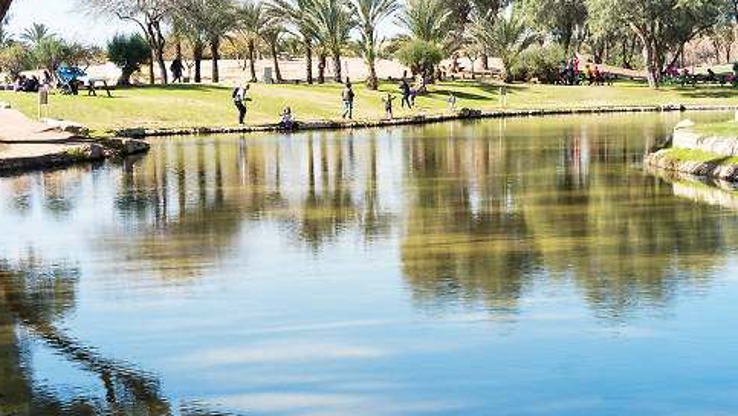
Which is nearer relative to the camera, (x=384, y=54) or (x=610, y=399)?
(x=610, y=399)

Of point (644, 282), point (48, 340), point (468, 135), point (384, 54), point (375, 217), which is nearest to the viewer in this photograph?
point (48, 340)

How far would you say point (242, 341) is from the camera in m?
8.77

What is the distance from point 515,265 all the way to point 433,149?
1926 cm

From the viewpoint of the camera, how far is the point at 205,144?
1402 inches

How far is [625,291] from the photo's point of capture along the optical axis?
10.3 m

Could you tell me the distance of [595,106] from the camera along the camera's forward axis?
6154 cm

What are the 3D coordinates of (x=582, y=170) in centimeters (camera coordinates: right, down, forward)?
(456, -80, 2329)

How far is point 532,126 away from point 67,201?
2747 cm

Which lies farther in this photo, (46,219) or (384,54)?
(384,54)

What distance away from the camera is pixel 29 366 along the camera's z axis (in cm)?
818

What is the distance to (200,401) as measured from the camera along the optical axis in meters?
7.14

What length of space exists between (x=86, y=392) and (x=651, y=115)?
49637mm

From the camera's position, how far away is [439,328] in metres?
9.03

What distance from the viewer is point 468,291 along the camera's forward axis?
1050 cm

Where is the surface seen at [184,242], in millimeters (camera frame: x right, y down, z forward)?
(-2383, 445, 14181)

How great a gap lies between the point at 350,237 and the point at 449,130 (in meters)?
27.4

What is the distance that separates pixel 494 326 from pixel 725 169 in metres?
13.2

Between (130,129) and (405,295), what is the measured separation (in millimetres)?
32740

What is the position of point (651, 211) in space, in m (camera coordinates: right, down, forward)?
(4.19, 0.06, 16.15)

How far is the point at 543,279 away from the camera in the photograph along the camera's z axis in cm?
1094

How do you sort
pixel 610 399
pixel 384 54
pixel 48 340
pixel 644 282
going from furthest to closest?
pixel 384 54
pixel 644 282
pixel 48 340
pixel 610 399

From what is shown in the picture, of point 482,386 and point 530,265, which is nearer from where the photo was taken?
point 482,386
